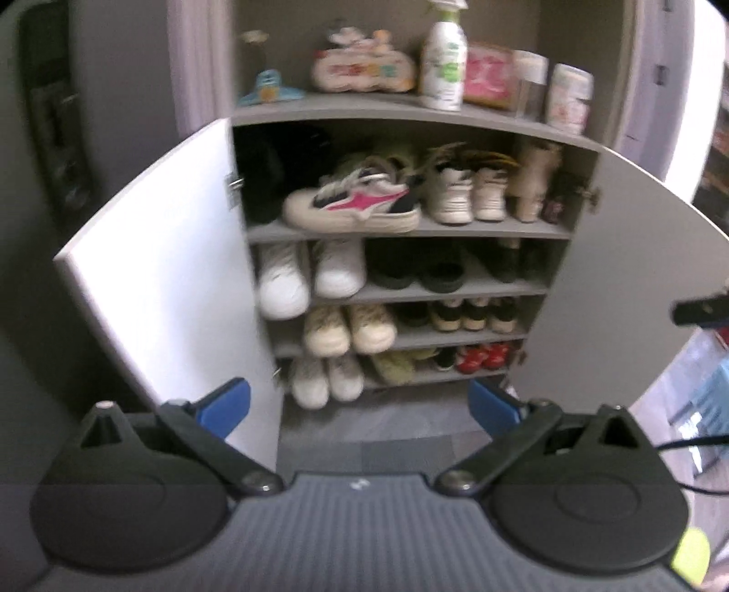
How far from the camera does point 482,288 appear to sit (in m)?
0.774

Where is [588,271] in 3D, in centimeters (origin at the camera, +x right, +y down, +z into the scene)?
(49.2, -7.9, 61.3)

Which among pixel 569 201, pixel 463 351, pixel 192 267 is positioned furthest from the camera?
pixel 463 351

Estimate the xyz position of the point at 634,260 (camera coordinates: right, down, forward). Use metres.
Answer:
(0.510, -0.088, 0.475)

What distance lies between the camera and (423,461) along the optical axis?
1026mm

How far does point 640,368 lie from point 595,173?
1.310 feet

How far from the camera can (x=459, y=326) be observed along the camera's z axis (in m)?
0.898

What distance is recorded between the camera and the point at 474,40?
0.587m

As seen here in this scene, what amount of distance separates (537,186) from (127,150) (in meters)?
0.784

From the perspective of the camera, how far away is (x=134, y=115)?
0.362m

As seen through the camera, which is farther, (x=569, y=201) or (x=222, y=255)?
(x=569, y=201)

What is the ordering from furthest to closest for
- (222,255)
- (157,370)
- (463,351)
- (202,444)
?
(463,351), (222,255), (157,370), (202,444)

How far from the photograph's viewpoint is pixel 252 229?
63.5 centimetres

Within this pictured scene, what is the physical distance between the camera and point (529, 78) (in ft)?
1.597

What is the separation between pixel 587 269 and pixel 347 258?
529 mm

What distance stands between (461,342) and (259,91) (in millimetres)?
769

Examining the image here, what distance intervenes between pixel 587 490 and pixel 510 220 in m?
0.737

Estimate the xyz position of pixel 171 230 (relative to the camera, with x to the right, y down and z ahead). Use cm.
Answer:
(-21.2, -8.6, 33.0)

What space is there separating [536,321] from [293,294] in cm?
62.7

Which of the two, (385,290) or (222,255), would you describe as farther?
(385,290)

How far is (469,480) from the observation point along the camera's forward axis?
0.060 meters

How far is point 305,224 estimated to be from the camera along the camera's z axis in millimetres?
622

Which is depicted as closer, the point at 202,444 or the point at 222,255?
the point at 202,444
